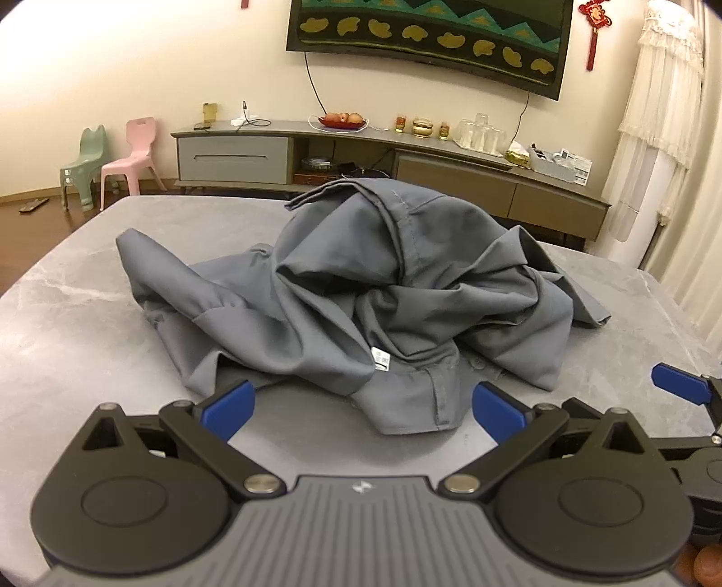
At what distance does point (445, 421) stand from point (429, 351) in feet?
0.210

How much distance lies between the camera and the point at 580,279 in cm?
55.9

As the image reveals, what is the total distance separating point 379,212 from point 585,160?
1.986 metres

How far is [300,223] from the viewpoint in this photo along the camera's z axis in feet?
0.868

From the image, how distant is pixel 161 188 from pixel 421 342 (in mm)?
2246

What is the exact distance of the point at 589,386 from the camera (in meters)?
0.339

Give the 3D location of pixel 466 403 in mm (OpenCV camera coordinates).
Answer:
(99, 91, 303)

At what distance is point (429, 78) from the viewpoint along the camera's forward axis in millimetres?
1471

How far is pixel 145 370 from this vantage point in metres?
0.279

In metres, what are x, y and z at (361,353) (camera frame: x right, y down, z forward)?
(-0.001, 0.033, 0.241)

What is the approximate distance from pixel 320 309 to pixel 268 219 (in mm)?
383

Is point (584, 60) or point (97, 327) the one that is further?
point (584, 60)

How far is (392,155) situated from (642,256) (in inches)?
62.54

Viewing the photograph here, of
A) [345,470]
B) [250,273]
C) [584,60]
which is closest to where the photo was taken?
[345,470]

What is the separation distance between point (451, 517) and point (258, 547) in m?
0.036

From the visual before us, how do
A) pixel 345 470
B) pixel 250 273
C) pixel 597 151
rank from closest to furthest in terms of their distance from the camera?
pixel 345 470
pixel 250 273
pixel 597 151

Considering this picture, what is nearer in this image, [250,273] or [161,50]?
[250,273]

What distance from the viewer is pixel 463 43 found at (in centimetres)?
125.0

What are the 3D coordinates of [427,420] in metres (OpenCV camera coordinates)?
(0.052, 0.090, 0.256)

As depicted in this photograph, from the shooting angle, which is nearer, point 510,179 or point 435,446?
point 435,446

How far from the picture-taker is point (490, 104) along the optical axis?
1.514 m

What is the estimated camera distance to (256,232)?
0.520 m

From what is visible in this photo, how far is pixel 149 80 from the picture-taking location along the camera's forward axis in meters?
1.464
